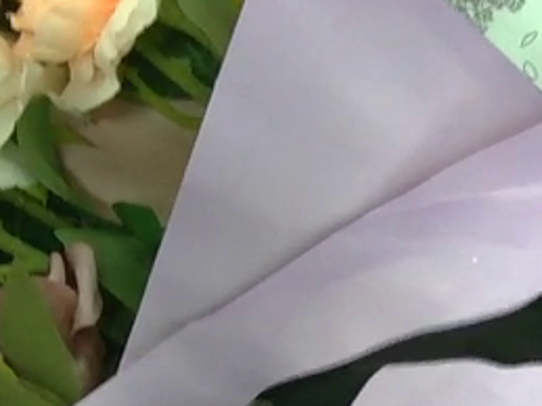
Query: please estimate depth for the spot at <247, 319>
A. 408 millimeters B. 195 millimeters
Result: B.
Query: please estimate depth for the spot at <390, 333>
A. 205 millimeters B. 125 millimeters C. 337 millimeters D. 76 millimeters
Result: A.
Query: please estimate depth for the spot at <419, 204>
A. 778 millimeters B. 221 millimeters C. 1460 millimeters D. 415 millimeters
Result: B.
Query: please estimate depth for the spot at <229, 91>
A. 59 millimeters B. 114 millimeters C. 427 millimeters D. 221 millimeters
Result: D.
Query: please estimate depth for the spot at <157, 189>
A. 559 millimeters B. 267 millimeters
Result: B.
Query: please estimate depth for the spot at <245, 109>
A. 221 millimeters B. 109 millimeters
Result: A.
